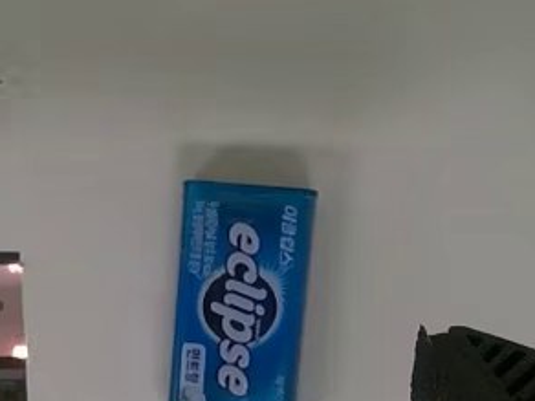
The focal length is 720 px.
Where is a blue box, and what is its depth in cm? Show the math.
Position in the image: (246, 235)
Edge pixels: (176, 309), (300, 318)
Size in pixels = √((300 - 176)² + (318 - 309)²) = 124 px
Real size ≈ 3.6 cm
Distance from the camera = focal length · real size / size in pixels = 720 · 3.6 / 124 = 20.9 cm
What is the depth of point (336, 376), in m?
0.23
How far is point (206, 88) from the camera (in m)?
0.22
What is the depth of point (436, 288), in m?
0.23
